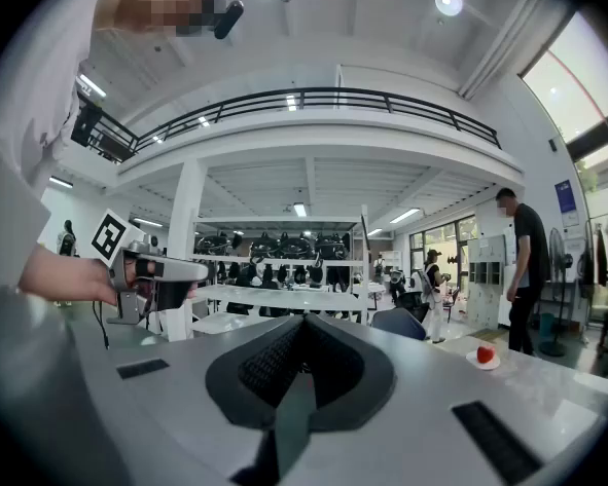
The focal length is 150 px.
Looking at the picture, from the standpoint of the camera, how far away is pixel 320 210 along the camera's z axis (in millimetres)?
4300

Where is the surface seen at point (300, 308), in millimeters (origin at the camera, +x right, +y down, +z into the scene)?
(-30, 632, 1434)

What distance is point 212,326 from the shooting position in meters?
1.630

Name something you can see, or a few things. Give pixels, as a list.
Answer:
- counter (580, 378)

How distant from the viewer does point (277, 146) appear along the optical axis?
1.523 meters

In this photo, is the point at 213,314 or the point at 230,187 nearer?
the point at 213,314

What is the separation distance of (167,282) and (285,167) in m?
2.516

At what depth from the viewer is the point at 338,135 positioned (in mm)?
1476

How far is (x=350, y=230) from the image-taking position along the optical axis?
81.12 inches

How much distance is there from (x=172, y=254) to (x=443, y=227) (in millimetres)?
6175

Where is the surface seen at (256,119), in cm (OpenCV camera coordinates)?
(-54.8, -142.2, 147.2)

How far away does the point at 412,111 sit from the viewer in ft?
5.609

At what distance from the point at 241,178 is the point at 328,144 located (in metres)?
1.830

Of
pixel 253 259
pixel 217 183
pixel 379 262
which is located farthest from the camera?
pixel 379 262

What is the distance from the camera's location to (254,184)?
288.9cm

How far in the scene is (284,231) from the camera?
2.201 meters

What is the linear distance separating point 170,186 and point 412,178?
4824 millimetres

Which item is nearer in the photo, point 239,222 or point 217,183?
point 239,222
